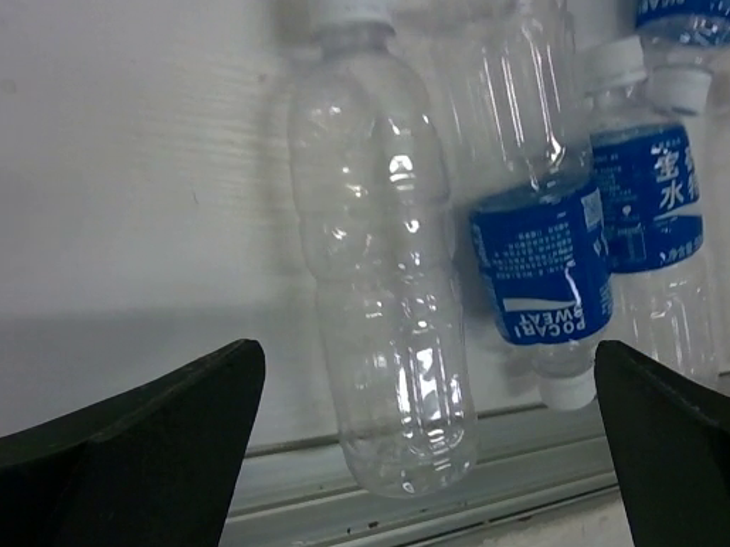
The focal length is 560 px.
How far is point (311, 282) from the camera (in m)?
0.249
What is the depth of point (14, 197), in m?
0.191
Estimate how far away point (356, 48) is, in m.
0.208
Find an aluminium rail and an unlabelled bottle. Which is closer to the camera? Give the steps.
Aluminium rail: at (403, 526), depth: about 30.0 cm
Unlabelled bottle: at (374, 269), depth: about 21.6 cm
Comparison: 21.6 < 30.0
Closer: unlabelled bottle
